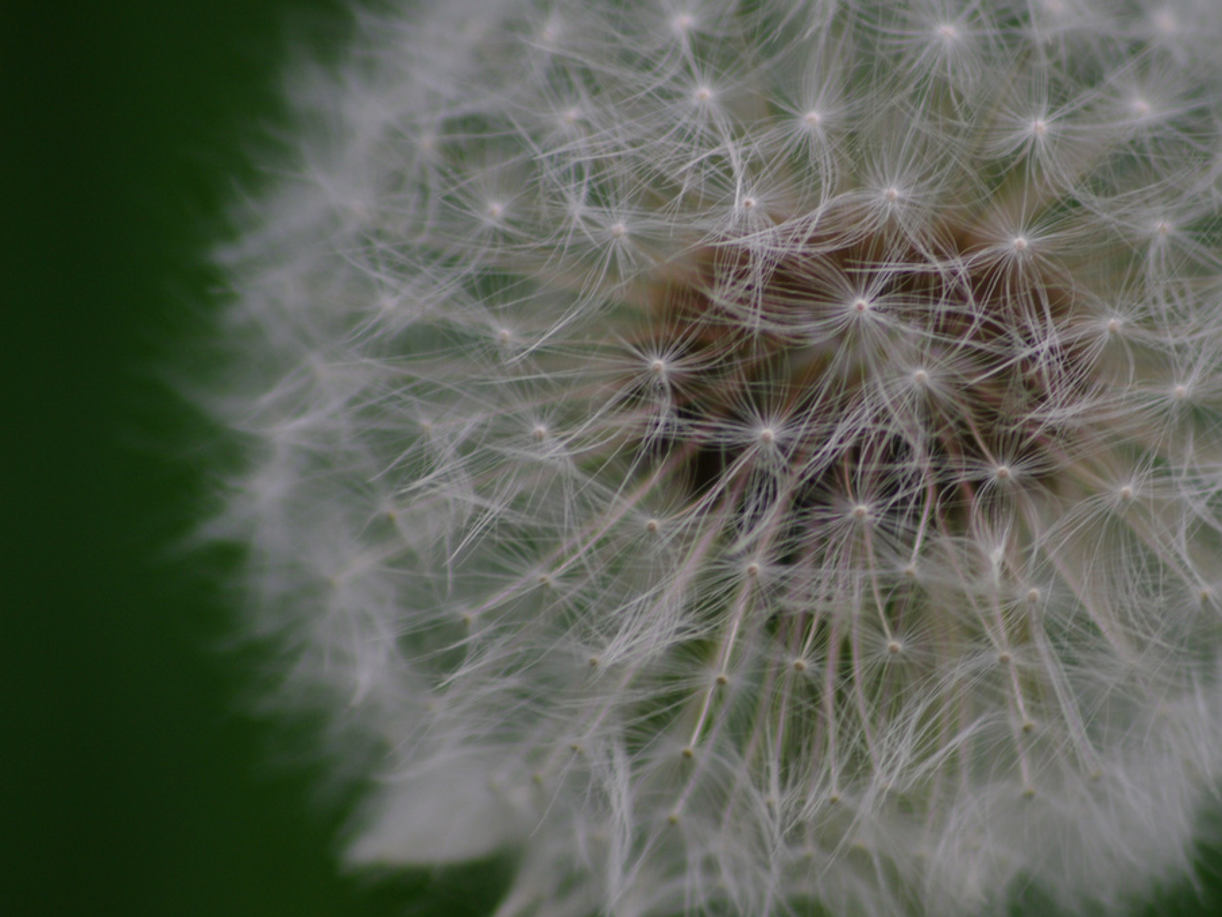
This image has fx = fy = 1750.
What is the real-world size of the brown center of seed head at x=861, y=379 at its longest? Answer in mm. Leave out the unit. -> 15
